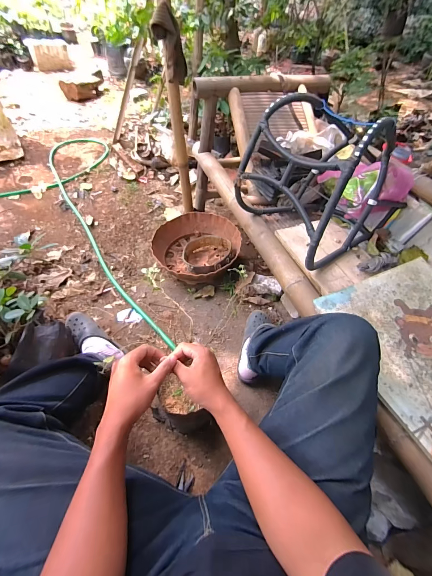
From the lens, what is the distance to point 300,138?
1099mm

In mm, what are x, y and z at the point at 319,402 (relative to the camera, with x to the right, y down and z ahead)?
(163, 181, 443)

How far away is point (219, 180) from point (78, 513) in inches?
41.00

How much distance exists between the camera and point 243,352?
92.0 centimetres

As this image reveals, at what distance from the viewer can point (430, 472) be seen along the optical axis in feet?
1.63

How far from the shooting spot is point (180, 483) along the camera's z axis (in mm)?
722

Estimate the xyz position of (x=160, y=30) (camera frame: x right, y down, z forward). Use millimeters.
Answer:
(-158, -727, 796)

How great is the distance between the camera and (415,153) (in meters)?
2.27

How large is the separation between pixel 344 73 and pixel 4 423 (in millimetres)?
2759

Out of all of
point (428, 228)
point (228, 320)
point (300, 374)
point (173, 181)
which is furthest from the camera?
point (173, 181)

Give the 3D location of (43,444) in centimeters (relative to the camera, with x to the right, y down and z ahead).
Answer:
(-27.9, 25.4, 45.7)

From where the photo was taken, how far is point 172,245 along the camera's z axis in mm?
1328

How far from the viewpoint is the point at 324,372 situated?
0.46 meters

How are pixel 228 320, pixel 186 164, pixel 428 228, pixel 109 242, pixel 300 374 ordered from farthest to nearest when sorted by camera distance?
pixel 109 242 → pixel 186 164 → pixel 228 320 → pixel 428 228 → pixel 300 374

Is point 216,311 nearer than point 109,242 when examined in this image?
Yes

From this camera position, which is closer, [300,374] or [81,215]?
[300,374]

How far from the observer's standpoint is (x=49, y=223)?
1.52 meters

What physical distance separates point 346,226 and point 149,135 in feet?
6.15

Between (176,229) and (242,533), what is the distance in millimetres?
1157

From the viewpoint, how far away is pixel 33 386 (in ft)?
1.91

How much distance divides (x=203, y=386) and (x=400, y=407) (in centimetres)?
39.1

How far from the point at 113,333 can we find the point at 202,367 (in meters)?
0.63

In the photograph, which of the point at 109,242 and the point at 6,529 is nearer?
the point at 6,529
